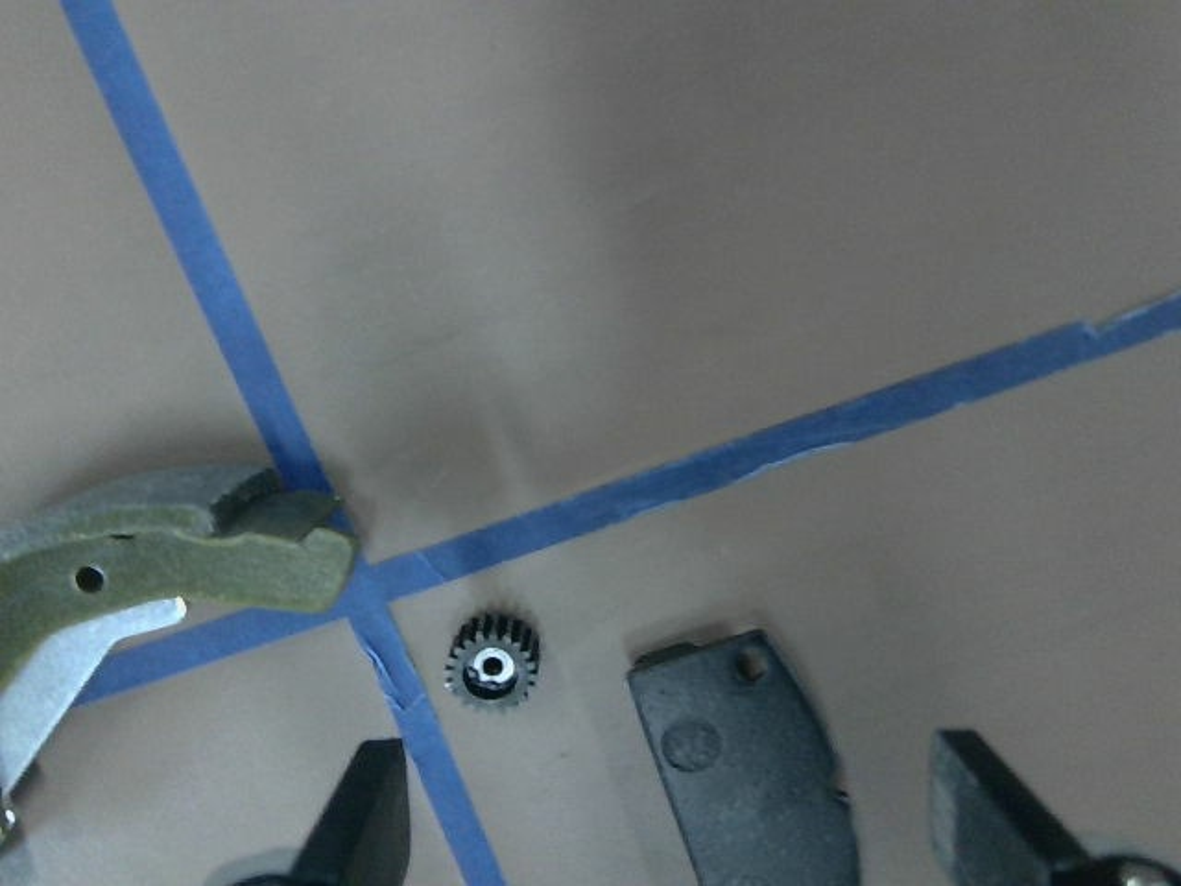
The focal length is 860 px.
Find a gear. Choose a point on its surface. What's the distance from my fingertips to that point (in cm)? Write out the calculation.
Where the fingertips would meet: at (661, 753), depth ≈ 16.0 cm
Gear: at (493, 659), depth ≈ 20.5 cm
Forward = object depth - fingertip depth = 20.5 - 16.0 = 4.5 cm
Right of the fingertips ≈ -3.7 cm
Down from the fingertips ≈ -0.6 cm
Straight-line distance = sqrt(forward^2 + right^2 + down^2) = sqrt(4.5^2 + (-3.7)^2 + (-0.6)^2) = 5.9 cm
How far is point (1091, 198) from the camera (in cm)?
18.4
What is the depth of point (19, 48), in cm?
17.6
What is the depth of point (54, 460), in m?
0.197
